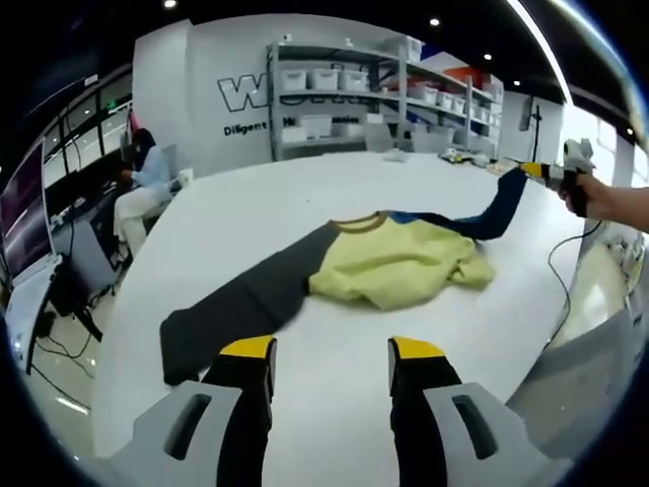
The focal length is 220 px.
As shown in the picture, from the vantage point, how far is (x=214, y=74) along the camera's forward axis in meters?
1.68

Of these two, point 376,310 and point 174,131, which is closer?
point 376,310

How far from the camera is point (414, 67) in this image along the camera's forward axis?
79.06 inches

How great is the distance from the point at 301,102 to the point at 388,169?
2121 millimetres

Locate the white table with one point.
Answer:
(254,218)

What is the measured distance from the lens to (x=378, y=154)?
1.17 m

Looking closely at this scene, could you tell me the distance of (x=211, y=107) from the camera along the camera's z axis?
189.1 cm

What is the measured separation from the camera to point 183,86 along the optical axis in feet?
5.05

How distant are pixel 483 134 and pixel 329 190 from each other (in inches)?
186.23

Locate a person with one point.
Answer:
(142, 188)

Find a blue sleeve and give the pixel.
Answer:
(499, 208)

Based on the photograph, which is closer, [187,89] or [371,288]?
[371,288]

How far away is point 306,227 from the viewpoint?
18.04 inches

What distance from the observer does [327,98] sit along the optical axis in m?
2.38

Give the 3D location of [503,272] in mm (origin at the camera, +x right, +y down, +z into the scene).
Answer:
(340, 57, 314)

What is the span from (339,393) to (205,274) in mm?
292

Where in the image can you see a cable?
(552, 260)

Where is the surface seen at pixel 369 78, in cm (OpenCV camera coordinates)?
(58.8, -236.7, 240.2)

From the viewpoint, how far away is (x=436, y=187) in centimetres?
69.9

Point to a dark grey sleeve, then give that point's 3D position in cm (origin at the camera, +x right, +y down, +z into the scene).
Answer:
(238, 305), at (-12.7, 8.9, 27.7)

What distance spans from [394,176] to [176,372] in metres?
0.87
